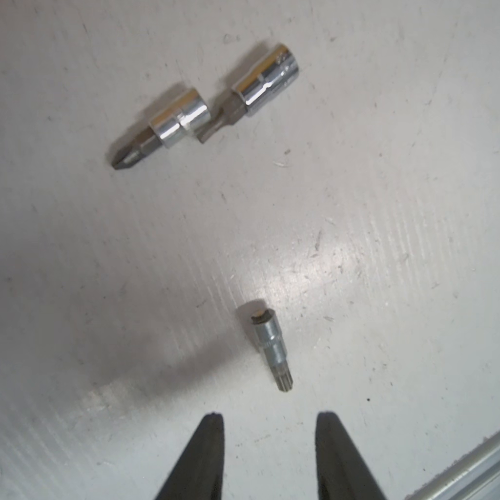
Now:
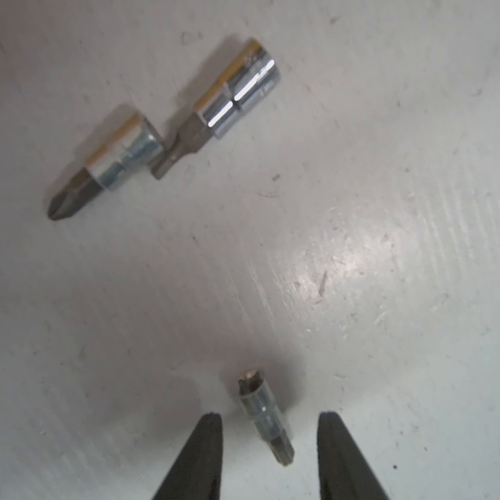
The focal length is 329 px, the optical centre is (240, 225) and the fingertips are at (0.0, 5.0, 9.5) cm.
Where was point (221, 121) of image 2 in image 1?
[256, 101]
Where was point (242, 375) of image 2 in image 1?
[254, 313]
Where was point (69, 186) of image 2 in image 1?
[135, 141]
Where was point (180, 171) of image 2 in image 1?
[216, 140]
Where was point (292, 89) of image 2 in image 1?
[301, 85]
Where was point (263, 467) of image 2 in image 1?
[265, 398]
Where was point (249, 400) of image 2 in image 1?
[261, 328]
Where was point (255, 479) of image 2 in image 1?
[258, 410]
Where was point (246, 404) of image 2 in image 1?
[258, 331]
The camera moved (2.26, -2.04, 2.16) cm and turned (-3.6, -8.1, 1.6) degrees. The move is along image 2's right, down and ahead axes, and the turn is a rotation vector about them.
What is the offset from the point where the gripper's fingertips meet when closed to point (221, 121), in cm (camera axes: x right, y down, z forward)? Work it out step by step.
Match in image 1: (256, 101)
Lens distortion: small
Without the rotation = (256, 101) rotated by (3.6, 8.1, -1.6) degrees = (300, 73)
Disparity in x = 300 - 221 = 79 px
Pixels from centre = 300 - 240 = 60 px
Depth = (focal length * move right - pixels from centre * move ahead) / disparity = (329 * 2.26 - 60 * 2.16) / 79 = (743.54 - 129.6) / 79 = 613.94 / 79 = 7.8 cm
Right of the camera ≈ -0.5 cm
Down from the camera ≈ -2.3 cm
From the fingertips = (right, down, depth) - fingertips = (-0.5, -2.3, 7.8) - (0.0, 5.0, 9.5) = (-0.5, -7.3, -1.7) cm
Would the fingertips close on that exact spot? no
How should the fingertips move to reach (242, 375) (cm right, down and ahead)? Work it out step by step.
Match in image 1: (254, 313)
Lens distortion: small
Without the rotation = (254, 313) rotated by (3.6, 8.1, -1.6) degrees = (303, 291)
Disparity in y = 291 - 375 = -84 px
Pixels from centre = 291 - 225 = 66 px
Depth = (focal length * move down - pixels from centre * move ahead) / disparity = (329 * (-2.04) - 66 * 2.16) / (-84) = (-671.16 - 142.56) / (-84) = -813.72 / (-84) = 9.7 cm
Right of the camera ≈ 0.0 cm
Down from the camera ≈ 4.1 cm
From the fingertips = (right, down, depth) - fingertips = (0.0, 4.1, 9.7) - (0.0, 5.0, 9.5) = (0.0, -0.9, 0.2) cm
Would the fingertips close on that exact spot? maybe
